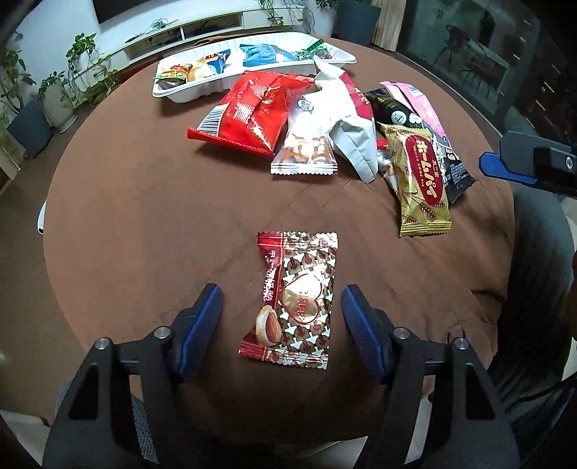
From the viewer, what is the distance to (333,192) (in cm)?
17.0

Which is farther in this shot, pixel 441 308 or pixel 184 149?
pixel 184 149

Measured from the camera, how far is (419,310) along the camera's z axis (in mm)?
123

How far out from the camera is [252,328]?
0.121 meters

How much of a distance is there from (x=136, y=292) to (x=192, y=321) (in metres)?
0.088

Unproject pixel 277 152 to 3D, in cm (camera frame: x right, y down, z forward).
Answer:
(-0.6, -6.6, 17.4)

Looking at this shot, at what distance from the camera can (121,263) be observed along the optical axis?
0.144 meters

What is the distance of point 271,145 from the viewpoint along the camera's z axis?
0.540ft

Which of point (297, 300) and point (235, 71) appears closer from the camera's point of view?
point (297, 300)

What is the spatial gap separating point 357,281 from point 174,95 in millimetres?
291

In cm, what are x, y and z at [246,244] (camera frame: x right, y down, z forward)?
(-2.6, 0.8, 15.3)

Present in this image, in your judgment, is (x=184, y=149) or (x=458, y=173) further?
(x=184, y=149)

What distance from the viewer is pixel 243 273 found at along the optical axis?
14.3cm

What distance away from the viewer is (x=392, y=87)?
0.611 ft

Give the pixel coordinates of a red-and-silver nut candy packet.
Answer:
(294, 299)

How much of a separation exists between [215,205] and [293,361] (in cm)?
12.5

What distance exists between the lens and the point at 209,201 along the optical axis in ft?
0.558

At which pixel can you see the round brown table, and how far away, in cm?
(144,217), 16.4 cm

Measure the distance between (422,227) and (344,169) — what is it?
3.16 inches
